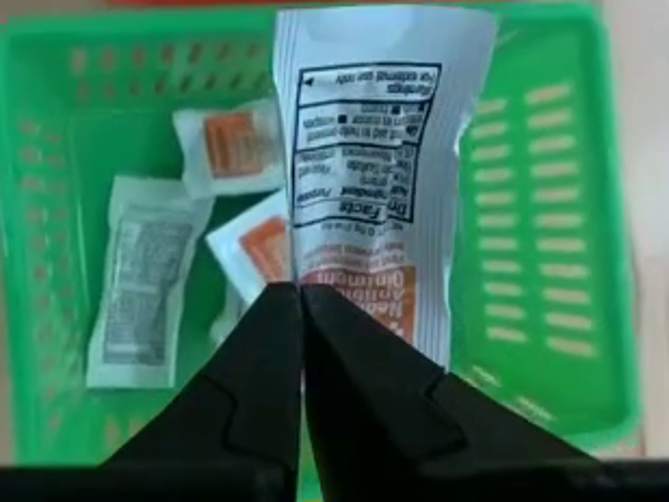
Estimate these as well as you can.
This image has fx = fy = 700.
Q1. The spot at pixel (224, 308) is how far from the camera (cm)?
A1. Depth: 21.1 cm.

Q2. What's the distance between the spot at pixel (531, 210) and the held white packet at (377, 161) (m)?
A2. It comes to 0.105 m.

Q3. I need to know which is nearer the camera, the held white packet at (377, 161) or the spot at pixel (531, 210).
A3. The held white packet at (377, 161) is closer to the camera.

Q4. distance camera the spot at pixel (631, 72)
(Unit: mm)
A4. It's 260 mm away.

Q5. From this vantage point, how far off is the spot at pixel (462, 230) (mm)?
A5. Somewhere near 236 mm.

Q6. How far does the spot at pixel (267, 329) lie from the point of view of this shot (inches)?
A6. I'd say 3.5 in.

